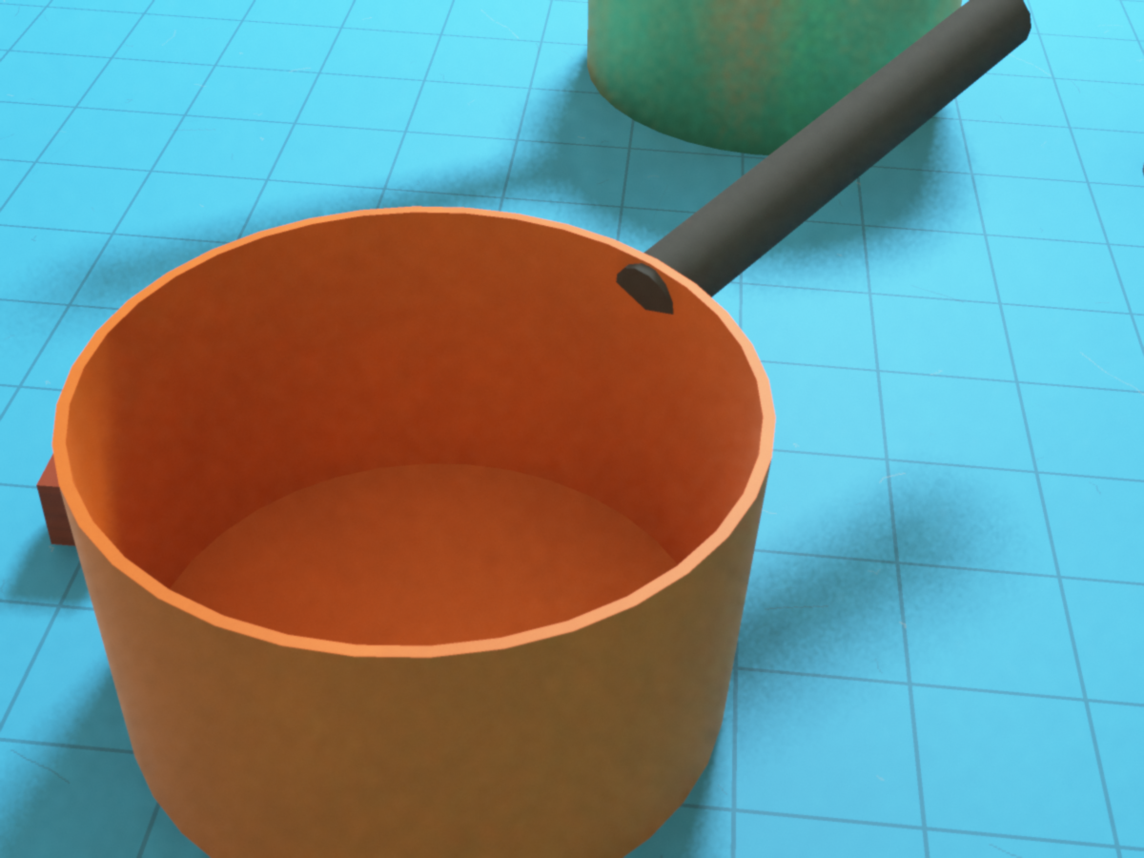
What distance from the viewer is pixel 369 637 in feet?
1.405

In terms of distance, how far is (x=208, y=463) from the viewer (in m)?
0.441

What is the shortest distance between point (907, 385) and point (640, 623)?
0.242m

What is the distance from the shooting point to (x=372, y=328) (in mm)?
451

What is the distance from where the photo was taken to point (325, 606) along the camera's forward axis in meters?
0.437

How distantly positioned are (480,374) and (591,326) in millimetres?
43

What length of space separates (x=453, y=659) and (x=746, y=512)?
0.251 ft

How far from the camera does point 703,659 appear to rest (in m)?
0.355

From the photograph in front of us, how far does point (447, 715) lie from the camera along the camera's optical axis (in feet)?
1.034

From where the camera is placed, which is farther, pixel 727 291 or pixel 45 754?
pixel 727 291

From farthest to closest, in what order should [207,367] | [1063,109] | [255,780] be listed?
[1063,109], [207,367], [255,780]

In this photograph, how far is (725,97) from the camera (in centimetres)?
64.1

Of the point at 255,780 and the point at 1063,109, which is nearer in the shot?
the point at 255,780

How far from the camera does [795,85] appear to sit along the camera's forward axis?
0.632m

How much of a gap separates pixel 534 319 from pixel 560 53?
0.312 m

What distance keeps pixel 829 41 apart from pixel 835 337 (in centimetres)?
14.1

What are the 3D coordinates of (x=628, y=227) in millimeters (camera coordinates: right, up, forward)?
(22, 80, 607)

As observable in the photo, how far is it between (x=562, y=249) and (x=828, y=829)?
171 millimetres

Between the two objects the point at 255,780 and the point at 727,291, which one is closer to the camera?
the point at 255,780

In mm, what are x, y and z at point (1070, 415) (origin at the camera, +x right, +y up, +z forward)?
(170, 5, 523)

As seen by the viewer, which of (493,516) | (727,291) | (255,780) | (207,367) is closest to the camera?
(255,780)

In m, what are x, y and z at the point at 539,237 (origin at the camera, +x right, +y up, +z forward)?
(-0.009, 0.054, 0.430)

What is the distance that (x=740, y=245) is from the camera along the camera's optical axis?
0.425m
